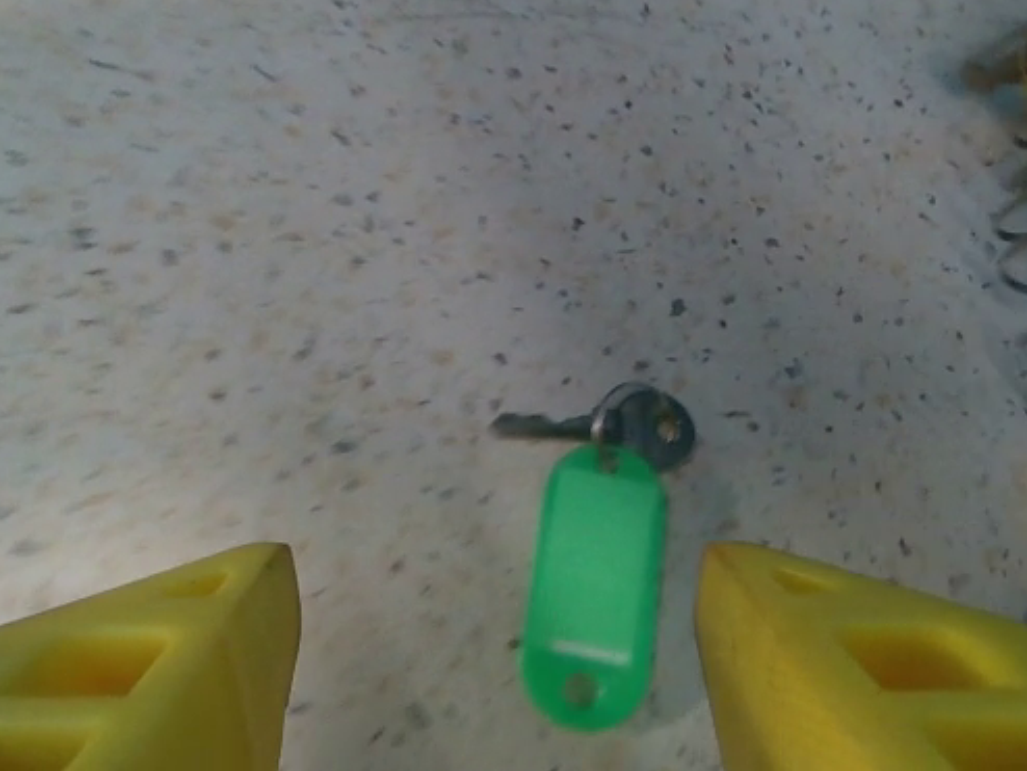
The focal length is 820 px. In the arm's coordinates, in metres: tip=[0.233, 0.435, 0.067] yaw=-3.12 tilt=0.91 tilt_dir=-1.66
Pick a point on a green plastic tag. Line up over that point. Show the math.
Green plastic tag: pixel (591, 582)
Spot straight below the gripper: (452, 614)
Gap right in the picture ~ 0.024 m
Gap up in the picture ~ 0.005 m
Picture right, in the arm's axes = (cos(yaw), sin(yaw)) = (cos(-3.12), sin(-3.12)) = (-1.000, -0.022)
Picture up, in the arm's axes = (-sin(yaw), cos(yaw)) = (0.022, -1.000)
Move = gap right * picture right + gap up * picture up = 0.024 * (-1.000, -0.022) + 0.005 * (0.022, -1.000) = (-0.024, -0.006) m
Target = tip + move = (0.233, 0.435) + (-0.024, -0.006) = (0.209, 0.429) m
Length of the move = sqrt((-0.024)**2 + (-0.006)**2) = 0.025 m
Lined up to begin with (within 0.02 m)? 0.025 >= 0.02, so no
